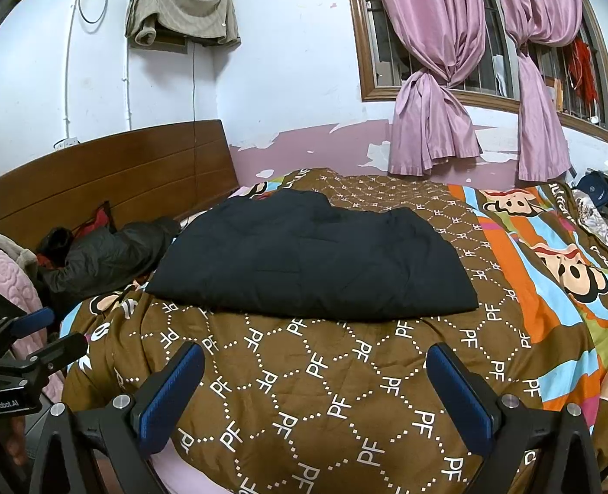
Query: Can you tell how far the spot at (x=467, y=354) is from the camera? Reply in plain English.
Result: The distance from the camera to the spot at (x=467, y=354) comes out to 297 mm.
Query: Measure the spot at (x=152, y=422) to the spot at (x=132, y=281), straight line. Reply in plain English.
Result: Going straight from the spot at (x=152, y=422) to the spot at (x=132, y=281) covers 656 mm.
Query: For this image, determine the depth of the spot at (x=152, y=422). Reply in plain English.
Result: The distance from the camera to the spot at (x=152, y=422) is 60 mm.
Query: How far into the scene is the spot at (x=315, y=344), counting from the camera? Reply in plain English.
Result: In this image, the depth of the spot at (x=315, y=344) is roughly 362 mm.
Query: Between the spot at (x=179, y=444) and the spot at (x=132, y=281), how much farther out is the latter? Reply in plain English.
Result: Along the optical axis, the spot at (x=132, y=281) lies beyond the spot at (x=179, y=444) by 350 mm.
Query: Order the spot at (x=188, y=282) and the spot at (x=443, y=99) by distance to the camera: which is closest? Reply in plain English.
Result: The nearer to the camera, of the spot at (x=188, y=282) and the spot at (x=443, y=99), is the spot at (x=188, y=282).
